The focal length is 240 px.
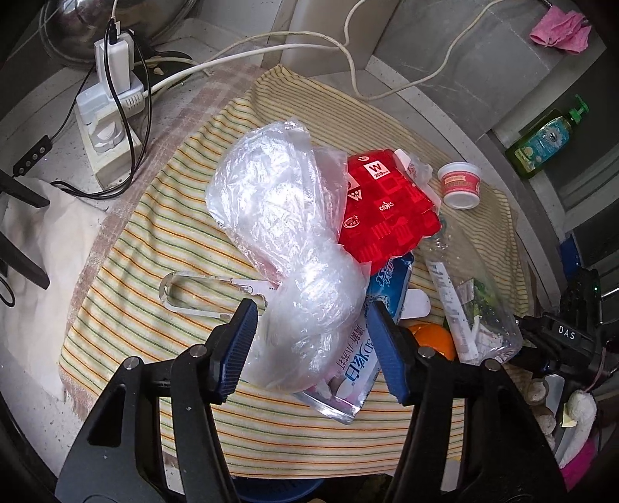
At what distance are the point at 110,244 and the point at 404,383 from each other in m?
0.208

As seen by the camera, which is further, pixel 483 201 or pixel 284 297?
pixel 483 201

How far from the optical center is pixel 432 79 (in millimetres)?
376

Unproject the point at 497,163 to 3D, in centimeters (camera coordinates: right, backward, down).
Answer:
(42.3, -39.2, -18.6)

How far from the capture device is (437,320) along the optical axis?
0.707 ft

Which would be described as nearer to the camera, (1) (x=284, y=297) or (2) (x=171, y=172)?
(1) (x=284, y=297)

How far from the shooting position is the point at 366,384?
0.478 ft

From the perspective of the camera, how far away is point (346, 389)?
0.142m

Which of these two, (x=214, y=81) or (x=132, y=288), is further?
(x=214, y=81)

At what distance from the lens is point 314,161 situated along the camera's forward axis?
0.133 meters

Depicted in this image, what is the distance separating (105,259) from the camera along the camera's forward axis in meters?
0.133

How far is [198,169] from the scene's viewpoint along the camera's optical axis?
0.189 m

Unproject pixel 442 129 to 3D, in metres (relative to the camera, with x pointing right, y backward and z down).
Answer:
(0.296, -0.432, -0.260)

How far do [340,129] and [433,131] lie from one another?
29.2 cm

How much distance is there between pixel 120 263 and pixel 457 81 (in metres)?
0.612

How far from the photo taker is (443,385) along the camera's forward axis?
0.177 ft

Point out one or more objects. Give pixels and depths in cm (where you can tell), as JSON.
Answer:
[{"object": "red packet", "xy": [387, 204], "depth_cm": 18.0}, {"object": "green soap bottle", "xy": [546, 142]}, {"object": "pink cloth", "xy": [560, 30]}, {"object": "crumpled clear plastic bag", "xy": [279, 231]}, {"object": "small red-and-white cup", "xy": [460, 185], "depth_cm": 26.5}, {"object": "orange", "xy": [433, 339], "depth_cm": 15.8}]

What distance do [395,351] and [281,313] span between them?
0.216 ft
